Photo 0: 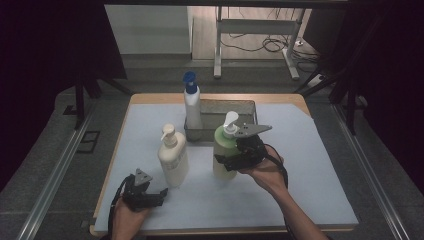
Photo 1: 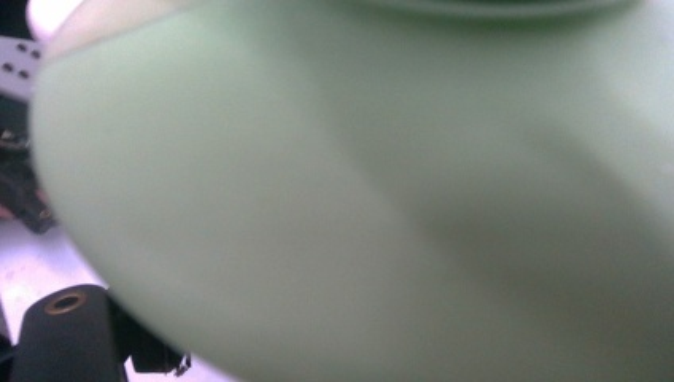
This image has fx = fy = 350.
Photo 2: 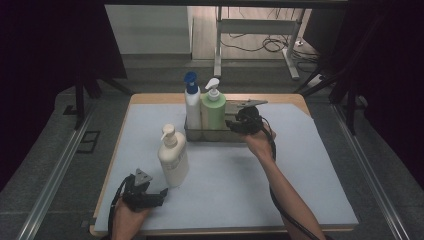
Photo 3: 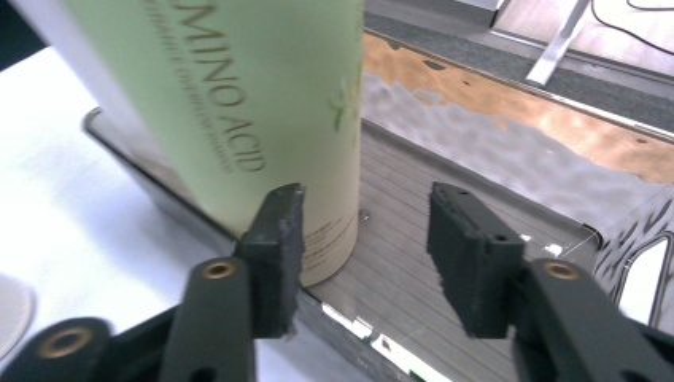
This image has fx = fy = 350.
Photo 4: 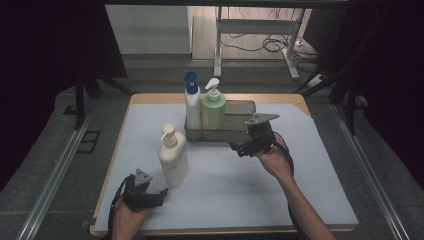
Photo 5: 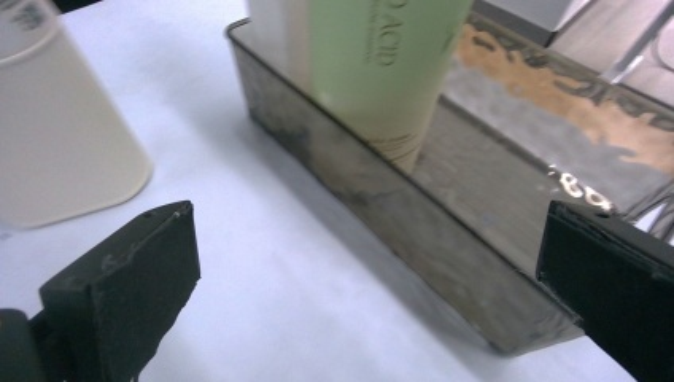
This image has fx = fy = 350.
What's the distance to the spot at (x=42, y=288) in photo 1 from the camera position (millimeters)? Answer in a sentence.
It's 252 millimetres away.
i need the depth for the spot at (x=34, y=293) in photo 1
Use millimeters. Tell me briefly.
Estimated at 250 millimetres.
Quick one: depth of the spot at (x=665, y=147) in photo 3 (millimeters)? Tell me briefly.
Looks like 161 millimetres.
